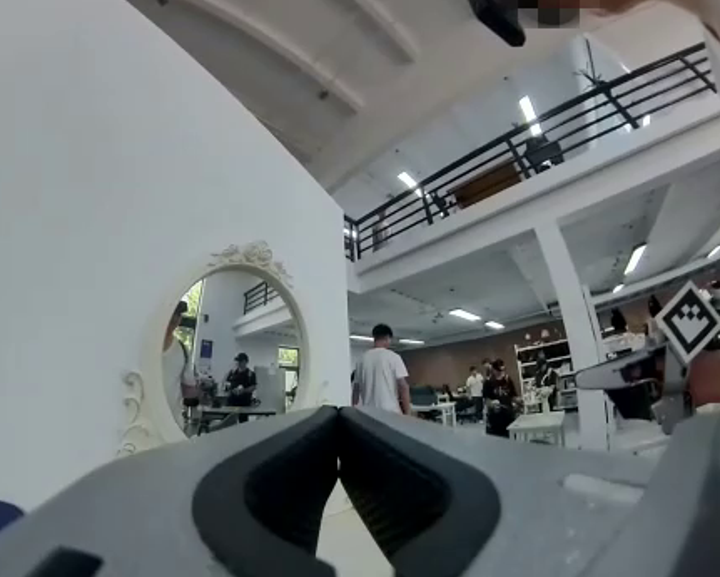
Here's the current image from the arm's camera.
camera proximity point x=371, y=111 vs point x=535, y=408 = Point x=535, y=408.
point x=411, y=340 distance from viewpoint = 5.80 metres.
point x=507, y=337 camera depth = 5.82 metres.
